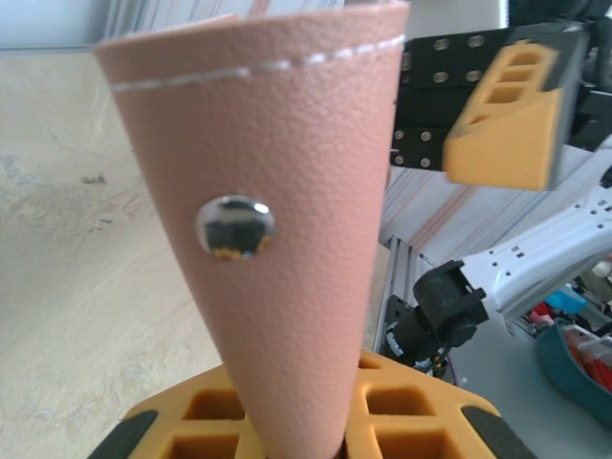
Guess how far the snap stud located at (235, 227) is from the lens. 0.034m
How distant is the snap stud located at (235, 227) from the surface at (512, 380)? 0.754m
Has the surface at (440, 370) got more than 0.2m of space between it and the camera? yes
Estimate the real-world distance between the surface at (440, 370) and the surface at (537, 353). 0.341m
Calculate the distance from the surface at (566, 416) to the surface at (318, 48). 0.833m
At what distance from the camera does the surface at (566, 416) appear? 0.637m
